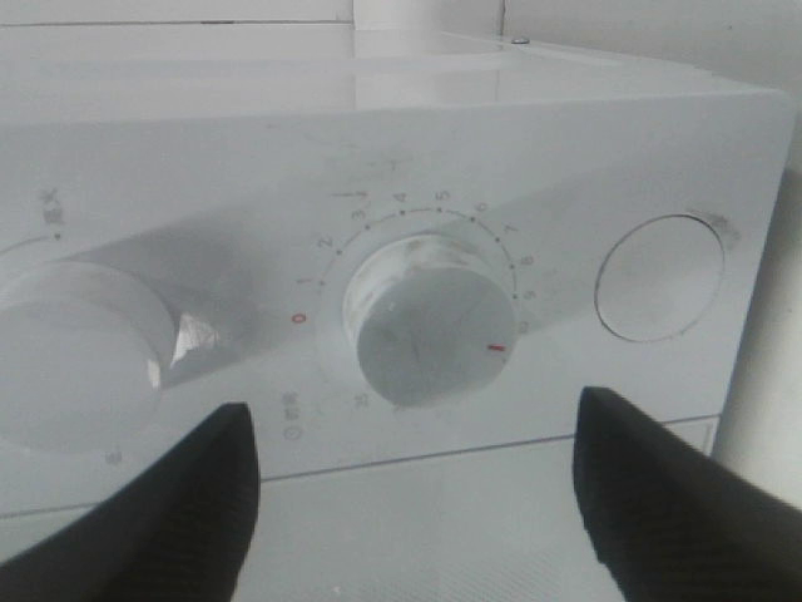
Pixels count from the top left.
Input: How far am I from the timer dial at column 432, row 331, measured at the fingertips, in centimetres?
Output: 2.5
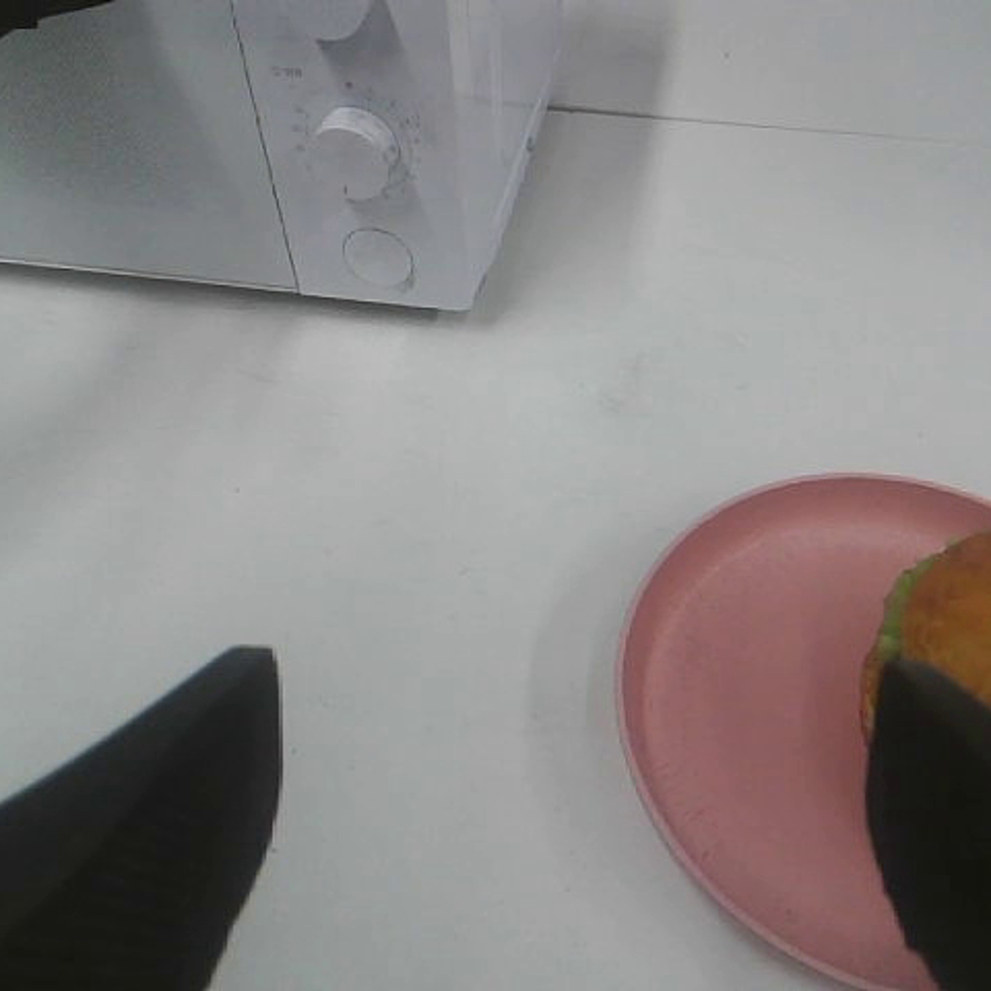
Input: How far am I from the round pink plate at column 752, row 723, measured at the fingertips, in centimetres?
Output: 27.4
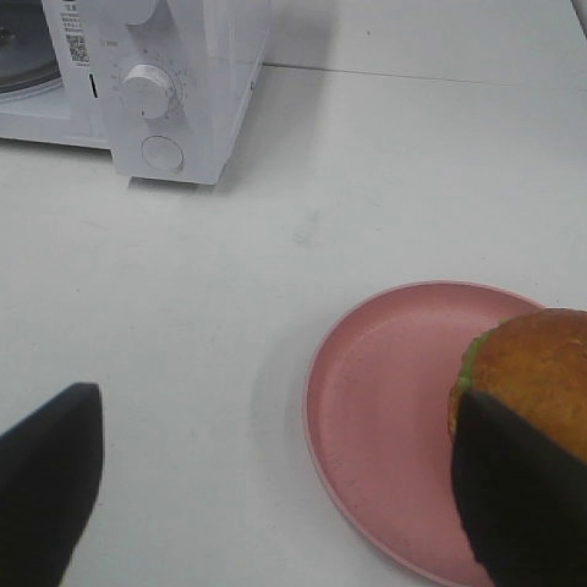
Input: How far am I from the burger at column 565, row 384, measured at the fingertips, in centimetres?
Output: 22.7
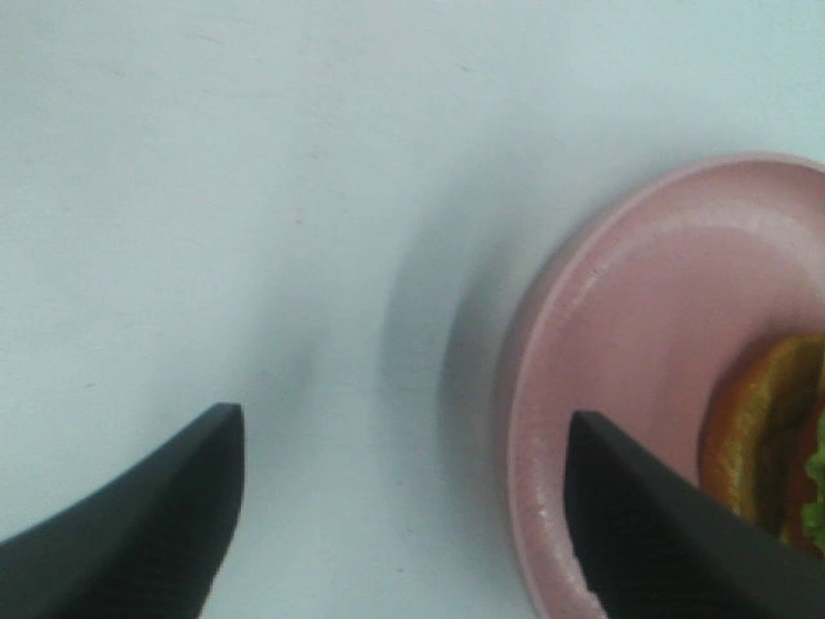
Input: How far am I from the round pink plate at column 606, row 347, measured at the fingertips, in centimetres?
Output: 12.6
